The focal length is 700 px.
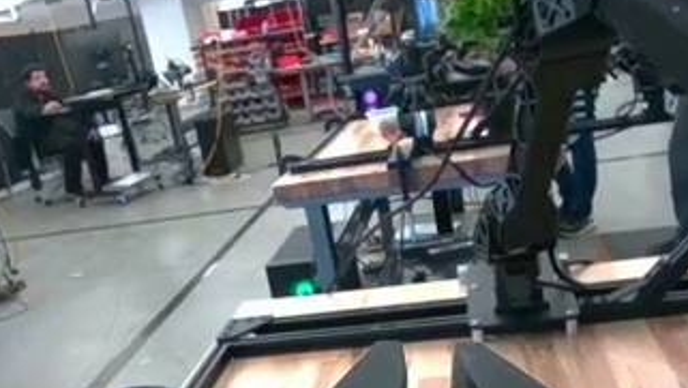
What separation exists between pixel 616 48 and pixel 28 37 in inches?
211.22

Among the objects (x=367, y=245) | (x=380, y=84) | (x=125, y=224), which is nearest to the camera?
(x=367, y=245)

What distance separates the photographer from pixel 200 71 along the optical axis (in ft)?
17.753

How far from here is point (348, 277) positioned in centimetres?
206.3

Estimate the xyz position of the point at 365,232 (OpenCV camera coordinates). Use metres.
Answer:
(0.073, 0.130, 2.297)

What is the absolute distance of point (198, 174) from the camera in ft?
18.800

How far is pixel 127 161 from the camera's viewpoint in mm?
5593

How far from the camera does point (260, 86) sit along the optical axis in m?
5.404

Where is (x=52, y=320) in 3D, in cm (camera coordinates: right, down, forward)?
(-148.1, 64.7, 354.7)

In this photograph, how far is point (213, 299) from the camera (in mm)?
3449

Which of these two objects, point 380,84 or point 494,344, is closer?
point 494,344

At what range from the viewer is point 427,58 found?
2002mm

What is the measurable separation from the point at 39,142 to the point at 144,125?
2.603ft

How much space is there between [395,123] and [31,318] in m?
2.443

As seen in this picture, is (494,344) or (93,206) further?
(93,206)

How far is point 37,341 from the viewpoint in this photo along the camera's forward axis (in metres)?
3.328

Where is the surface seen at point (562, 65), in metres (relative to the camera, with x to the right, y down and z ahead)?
(0.198, -0.115, 0.630)

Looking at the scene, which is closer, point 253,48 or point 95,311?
point 95,311

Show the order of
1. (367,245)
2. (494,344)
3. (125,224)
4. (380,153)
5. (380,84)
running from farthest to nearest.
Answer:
(125,224), (380,84), (367,245), (380,153), (494,344)

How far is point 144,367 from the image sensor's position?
2835 mm

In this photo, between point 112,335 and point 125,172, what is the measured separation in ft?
8.757

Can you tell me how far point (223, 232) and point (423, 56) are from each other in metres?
2.795

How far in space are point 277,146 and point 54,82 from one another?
172.6 centimetres
